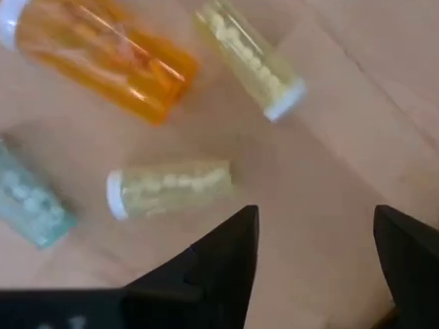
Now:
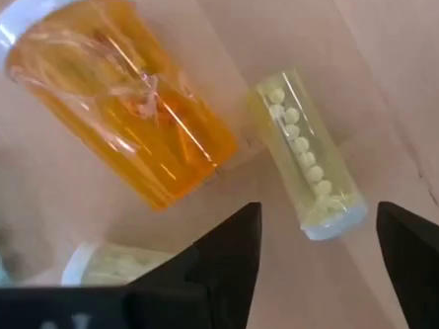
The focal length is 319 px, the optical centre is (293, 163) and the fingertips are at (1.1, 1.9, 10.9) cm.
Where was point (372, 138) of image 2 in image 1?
[301, 34]
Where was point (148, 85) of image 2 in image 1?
[117, 32]
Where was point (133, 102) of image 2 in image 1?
[111, 46]
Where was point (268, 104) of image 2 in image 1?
[213, 29]
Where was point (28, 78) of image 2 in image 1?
[32, 47]
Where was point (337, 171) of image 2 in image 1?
[280, 67]
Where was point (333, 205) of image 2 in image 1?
[283, 91]
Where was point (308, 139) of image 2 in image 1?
[251, 49]
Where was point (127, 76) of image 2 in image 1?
[100, 29]
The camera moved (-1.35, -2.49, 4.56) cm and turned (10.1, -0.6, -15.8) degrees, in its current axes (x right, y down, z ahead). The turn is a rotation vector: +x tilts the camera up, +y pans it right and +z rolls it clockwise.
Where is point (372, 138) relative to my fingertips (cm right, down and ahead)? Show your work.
In image 1: (301, 34)
Lens distortion: small
Without the rotation = (301, 34) rotated by (-10.1, 0.6, 15.8) degrees = (329, 102)
Parallax in x = 329 - 372 = -43 px
Pixels from centre = 329 - 293 = 36 px
Depth = (focal length × move right - pixels from centre × move ahead) / parallax = (319 × (-1.35) - 36 × 4.56) / (-43) = (-430.65 - 164.16) / (-43) = -594.81 / (-43) = 13.8 cm
Right of the camera = (x - centre x) × depth / focal length = (372 - 293) × 13.8 / 319 = 3.4 cm
Down from the camera = (y - centre y) × depth / focal length = (138 - 163) × 13.8 / 319 = -1.1 cm
From the fingertips = (right, down, depth) - fingertips = (3.4, -1.1, 13.8) - (1.1, 1.9, 10.9) = (2.3, -3.0, 2.9) cm
Between the fingers? no
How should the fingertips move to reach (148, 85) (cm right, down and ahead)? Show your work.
In image 1: (117, 32)
Lens distortion: small
Without the rotation = (117, 32) rotated by (-10.1, 0.6, 15.8) degrees = (164, 55)
Parallax in y = 55 - 85 = -30 px
Pixels from centre = 55 - 163 = -108 px
Depth = (focal length × move down - pixels from centre × move ahead) / parallax = (319 × (-2.49) - (-108) × 4.56) / (-30) = (-794.31 - (-492.48)) / (-30) = -301.83 / (-30) = 10.1 cm
Right of the camera = (x - centre x) × depth / focal length = (148 - 293) × 10.1 / 319 = -4.6 cm
Down from the camera = (y - centre y) × depth / focal length = (85 - 163) × 10.1 / 319 = -2.5 cm
From the fingertips = (right, down, depth) - fingertips = (-4.6, -2.5, 10.1) - (1.1, 1.9, 10.9) = (-5.7, -4.4, -0.8) cm
Between the fingers? no
